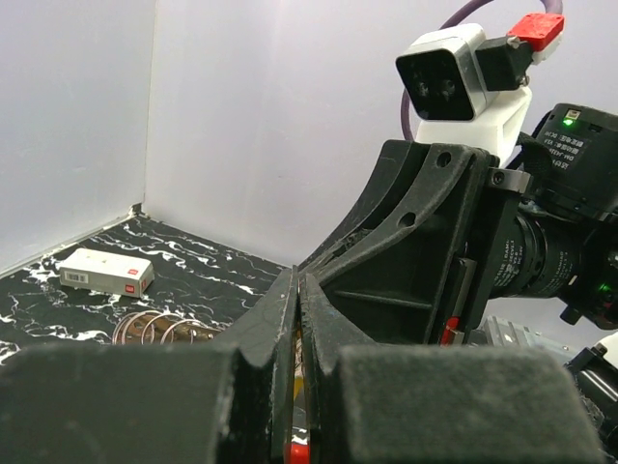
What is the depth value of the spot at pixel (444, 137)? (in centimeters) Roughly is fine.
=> The depth is 21 cm.
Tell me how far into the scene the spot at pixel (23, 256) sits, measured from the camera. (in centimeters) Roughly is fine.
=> Approximately 57 cm.
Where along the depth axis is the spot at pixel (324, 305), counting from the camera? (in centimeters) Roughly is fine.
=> I'd estimate 11 cm.
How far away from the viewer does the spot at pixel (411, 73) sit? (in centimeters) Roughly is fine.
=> That's 20 cm.
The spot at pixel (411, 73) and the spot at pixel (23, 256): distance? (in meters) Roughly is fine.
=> Around 0.62 m, point to point.
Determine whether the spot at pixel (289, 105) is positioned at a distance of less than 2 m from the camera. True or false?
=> true
